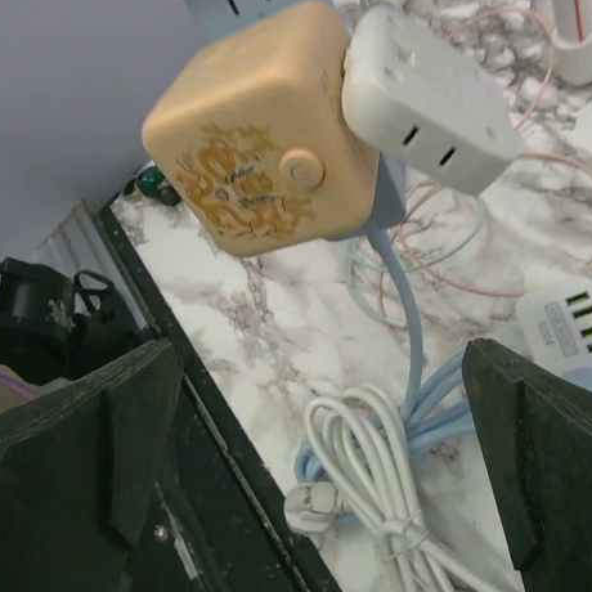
(1) Suppose the white adapter located at 420,99 gets nudged to the left in the picture; would it end up more centred?
a) no
b) yes
Solution: b) yes
(2) Which way should the gripper drift, right or left, to steer clear of the white adapter located at 420,99?
a) right
b) left
Solution: b) left
